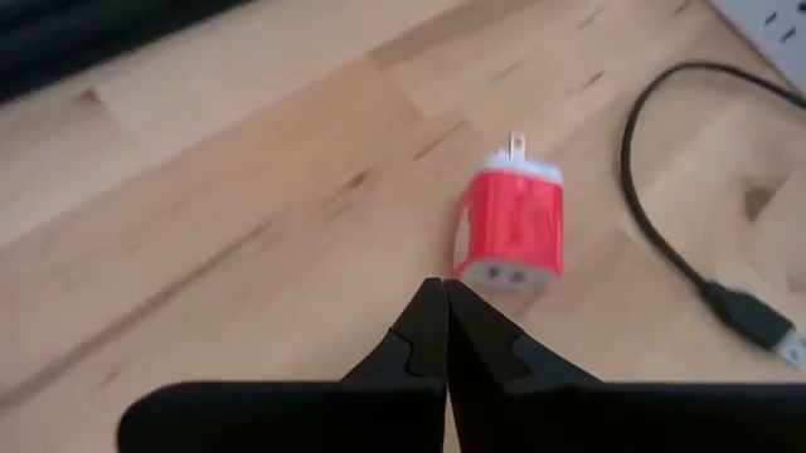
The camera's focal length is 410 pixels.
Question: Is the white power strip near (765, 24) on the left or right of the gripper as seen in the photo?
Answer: Right.

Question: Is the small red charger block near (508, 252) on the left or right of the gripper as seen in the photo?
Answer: Right.

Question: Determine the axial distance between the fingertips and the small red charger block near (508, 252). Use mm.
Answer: Around 23 millimetres.

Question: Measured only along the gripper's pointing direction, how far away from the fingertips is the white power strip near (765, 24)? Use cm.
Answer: Around 16.3 centimetres.

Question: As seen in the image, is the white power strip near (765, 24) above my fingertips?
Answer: Yes.

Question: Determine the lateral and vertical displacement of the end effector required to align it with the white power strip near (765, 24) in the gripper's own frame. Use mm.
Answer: Right: 195 millimetres, then up: 88 millimetres.

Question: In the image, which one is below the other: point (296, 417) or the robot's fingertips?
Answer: Point (296, 417).

